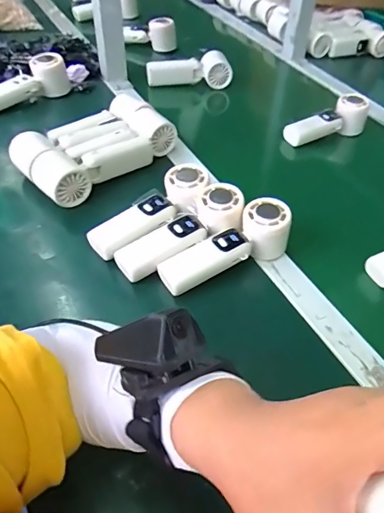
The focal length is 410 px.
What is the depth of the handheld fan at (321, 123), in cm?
73.7
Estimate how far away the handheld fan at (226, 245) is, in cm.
49.0
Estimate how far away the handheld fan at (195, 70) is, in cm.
83.0
